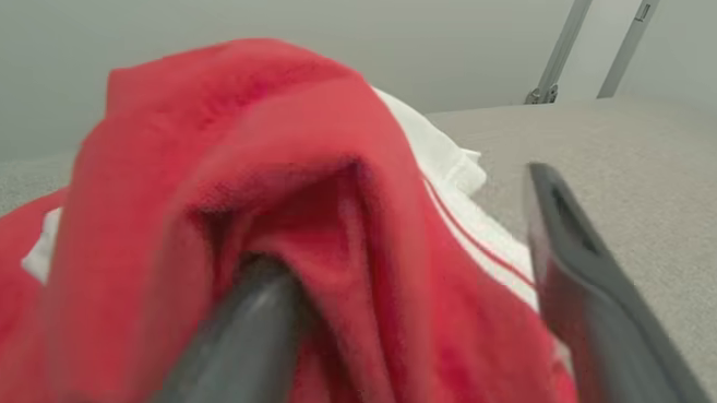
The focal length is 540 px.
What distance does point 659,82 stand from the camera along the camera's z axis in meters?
0.825

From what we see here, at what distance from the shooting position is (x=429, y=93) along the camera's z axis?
0.939 m

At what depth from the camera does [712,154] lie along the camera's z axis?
553 mm

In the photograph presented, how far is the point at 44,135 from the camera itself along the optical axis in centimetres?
58.9

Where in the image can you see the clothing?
(236, 176)

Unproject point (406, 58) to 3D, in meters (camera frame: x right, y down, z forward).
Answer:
(0.076, -0.231, 0.846)

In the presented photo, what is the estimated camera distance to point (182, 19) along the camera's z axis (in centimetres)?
59.8

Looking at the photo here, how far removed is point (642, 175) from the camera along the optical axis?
45.2 centimetres

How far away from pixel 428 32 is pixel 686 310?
65.1cm

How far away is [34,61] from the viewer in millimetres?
539

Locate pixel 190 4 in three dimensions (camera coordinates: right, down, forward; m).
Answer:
(-0.182, -0.214, 0.592)

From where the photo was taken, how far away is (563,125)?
522 millimetres
